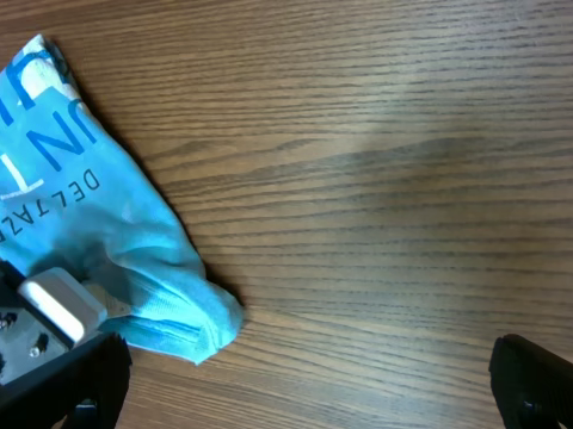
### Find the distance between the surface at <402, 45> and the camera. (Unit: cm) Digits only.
20.3

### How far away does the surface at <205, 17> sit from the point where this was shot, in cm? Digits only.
24.0

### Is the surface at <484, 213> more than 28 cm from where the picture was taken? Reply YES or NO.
NO

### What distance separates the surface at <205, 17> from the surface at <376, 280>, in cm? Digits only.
19.5

